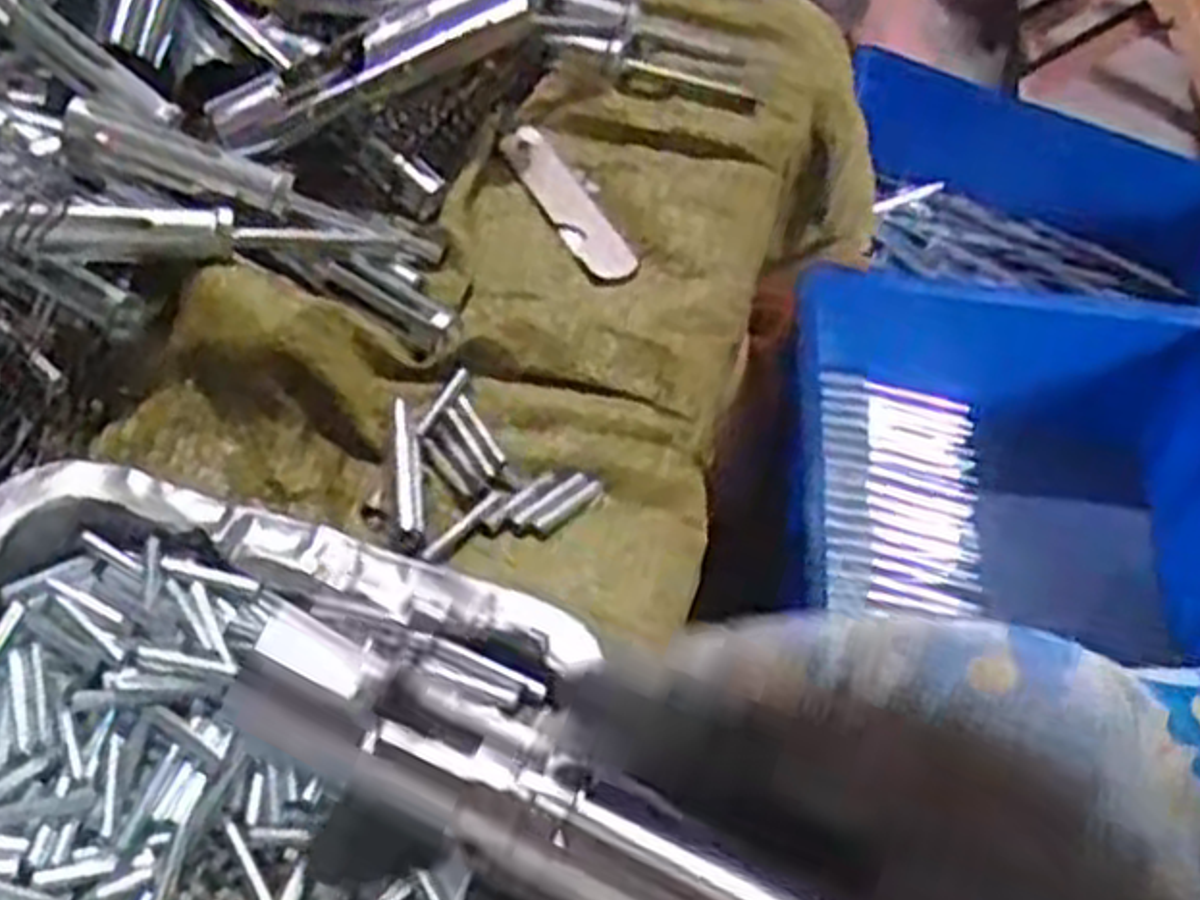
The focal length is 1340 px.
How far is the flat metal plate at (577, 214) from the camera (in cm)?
49.7
